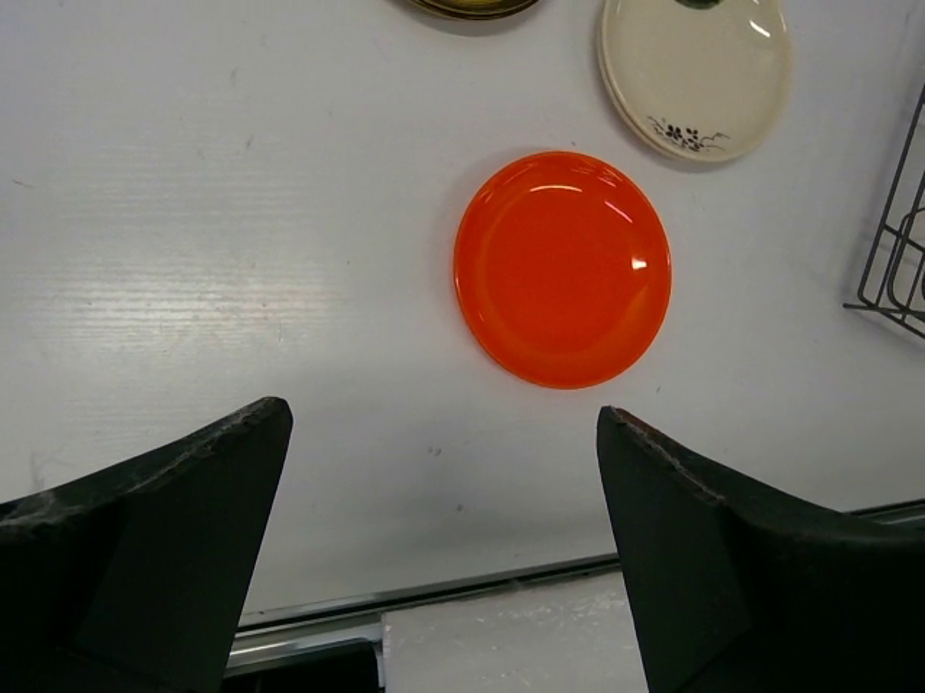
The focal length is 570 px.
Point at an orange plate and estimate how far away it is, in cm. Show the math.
Location: (564, 259)
Endpoints: (562, 152), (562, 387)
Apparent size = 387 - 152 = 235 px
True size ≈ 15.0 cm
Distance = focal length * true size / apparent size = 570 * 15.0 / 235 = 36.4 cm
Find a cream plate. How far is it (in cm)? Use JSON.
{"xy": [698, 78], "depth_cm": 40.1}
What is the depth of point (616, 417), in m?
0.131
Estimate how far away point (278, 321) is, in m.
0.326
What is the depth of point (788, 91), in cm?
41.7
